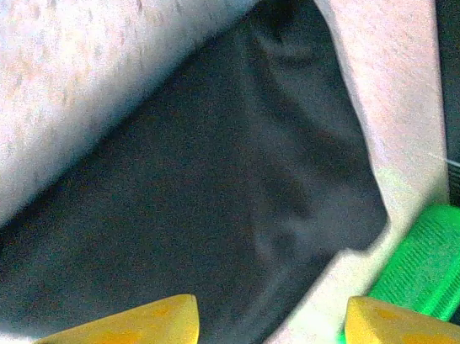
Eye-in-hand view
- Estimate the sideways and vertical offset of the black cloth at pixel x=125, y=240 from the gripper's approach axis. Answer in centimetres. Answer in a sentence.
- The sideways and vertical offset from the gripper's axis to the black cloth at pixel x=125, y=240 is 7.9 centimetres left and 3.1 centimetres down.
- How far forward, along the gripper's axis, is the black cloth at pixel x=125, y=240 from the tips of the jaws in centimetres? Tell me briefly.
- Something like 7.6 centimetres.
